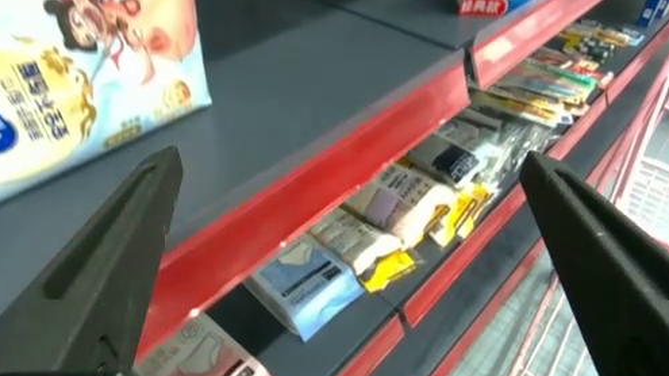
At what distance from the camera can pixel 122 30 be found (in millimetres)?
247

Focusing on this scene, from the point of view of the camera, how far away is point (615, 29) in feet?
4.531

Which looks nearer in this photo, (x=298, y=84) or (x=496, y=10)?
(x=298, y=84)

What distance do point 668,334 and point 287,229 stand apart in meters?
0.221

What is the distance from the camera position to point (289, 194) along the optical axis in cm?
27.6

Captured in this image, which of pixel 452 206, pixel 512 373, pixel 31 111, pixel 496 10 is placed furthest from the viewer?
pixel 512 373

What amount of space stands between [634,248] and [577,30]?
1494 mm

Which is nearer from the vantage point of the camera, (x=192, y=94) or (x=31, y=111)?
(x=31, y=111)

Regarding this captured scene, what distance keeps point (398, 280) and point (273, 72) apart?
459 mm

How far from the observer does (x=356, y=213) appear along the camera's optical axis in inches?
31.04

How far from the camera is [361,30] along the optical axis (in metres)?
0.421

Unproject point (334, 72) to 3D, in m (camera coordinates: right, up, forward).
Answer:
(0.000, 0.094, 0.357)

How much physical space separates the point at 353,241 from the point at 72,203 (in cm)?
50.9

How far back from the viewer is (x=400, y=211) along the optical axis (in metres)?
0.748

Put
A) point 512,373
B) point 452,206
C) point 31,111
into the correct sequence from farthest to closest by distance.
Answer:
point 512,373
point 452,206
point 31,111

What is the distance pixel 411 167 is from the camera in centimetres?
81.3

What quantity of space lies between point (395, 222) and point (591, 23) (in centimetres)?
110.1

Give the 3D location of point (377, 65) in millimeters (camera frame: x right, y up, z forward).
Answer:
(36, 102, 366)

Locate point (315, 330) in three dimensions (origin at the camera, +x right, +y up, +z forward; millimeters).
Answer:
(-28, -207, 642)

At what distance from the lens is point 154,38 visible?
0.261 metres

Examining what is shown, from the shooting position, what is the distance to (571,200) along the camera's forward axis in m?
0.111

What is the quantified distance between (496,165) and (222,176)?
0.676 m

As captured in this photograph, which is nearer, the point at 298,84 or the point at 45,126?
the point at 45,126
